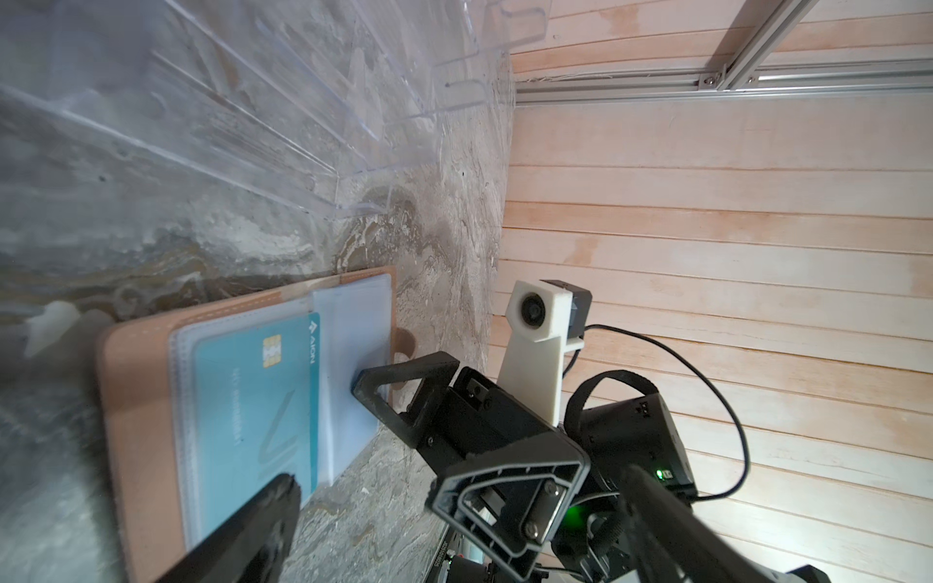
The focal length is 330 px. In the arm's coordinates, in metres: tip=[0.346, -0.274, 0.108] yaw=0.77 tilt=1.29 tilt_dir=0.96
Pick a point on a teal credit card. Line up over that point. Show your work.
Teal credit card: at (257, 367)
Going straight down, the gripper lands at: (236, 429)
Error right in the image: about 0.012 m
Error up in the image: about 0.016 m
Image right, in the arm's axes = (cos(yaw), sin(yaw)) = (cos(0.77), sin(0.77)) = (0.718, 0.696)
Image up, in the arm's axes = (-sin(yaw), cos(yaw)) = (-0.696, 0.718)
Move = error right * image right + error up * image up = 0.012 * (0.718, 0.696) + 0.016 * (-0.696, 0.718) = (-0.003, 0.020) m
Goal = tip + move = (0.346, -0.274) + (-0.003, 0.020) = (0.343, -0.254) m
Length of the move = sqrt((-0.003)^2 + 0.020^2) = 0.02022 m
Lined up already (within 0.02 m)? 0.02022 >= 0.02, so no
